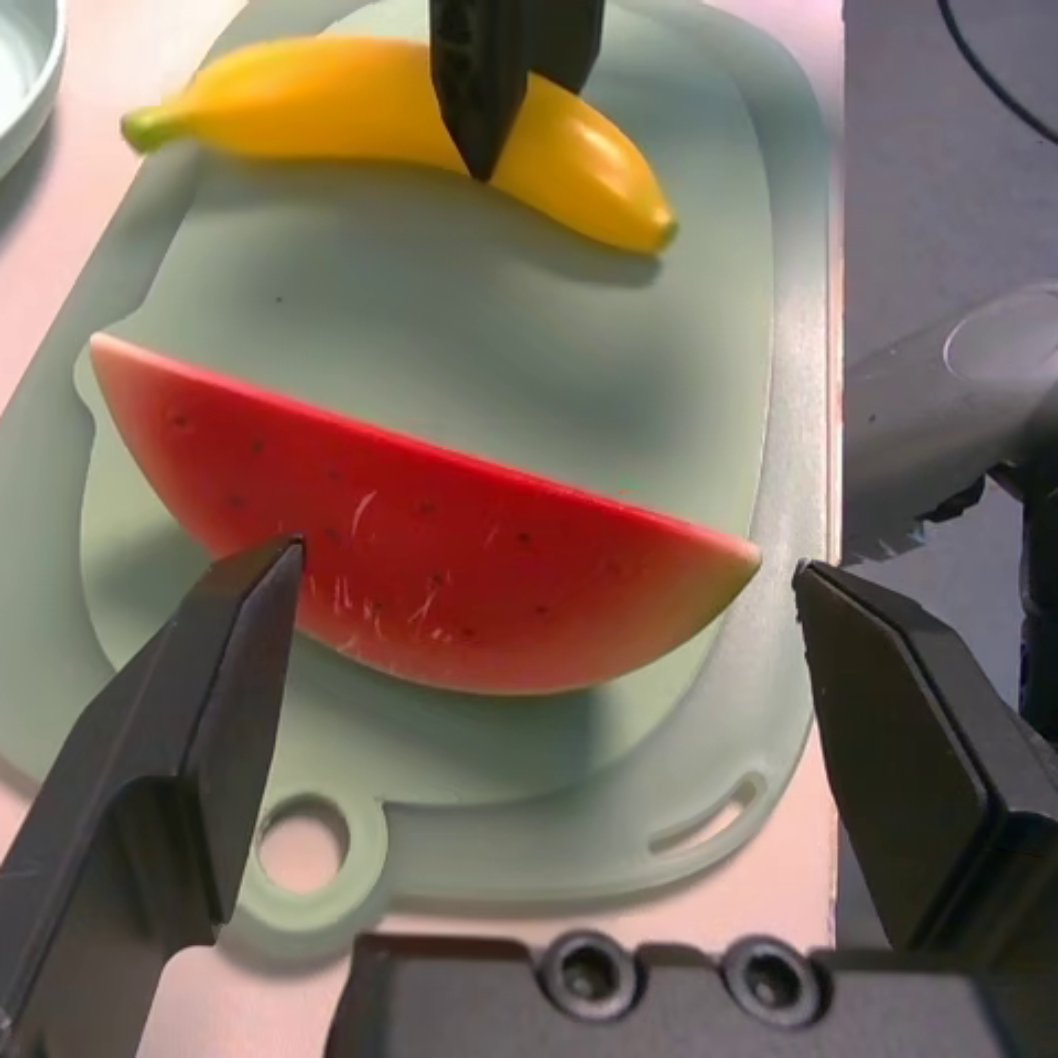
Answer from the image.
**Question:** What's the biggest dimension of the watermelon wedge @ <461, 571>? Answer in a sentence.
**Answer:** Measured end to end, the watermelon wedge @ <461, 571> is approximately 0.105 m.

